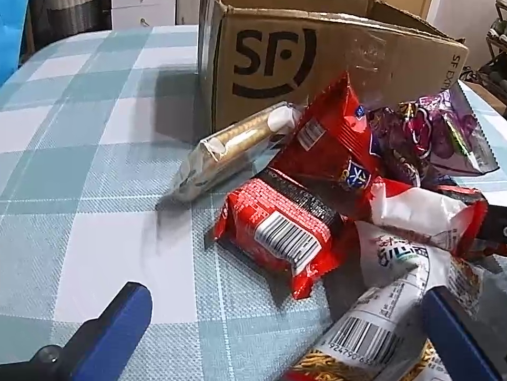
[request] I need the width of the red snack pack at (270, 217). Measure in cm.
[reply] 6.4 cm
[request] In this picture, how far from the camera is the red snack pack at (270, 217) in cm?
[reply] 15.8 cm
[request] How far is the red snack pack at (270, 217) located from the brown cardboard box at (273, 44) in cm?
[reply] 10.5 cm
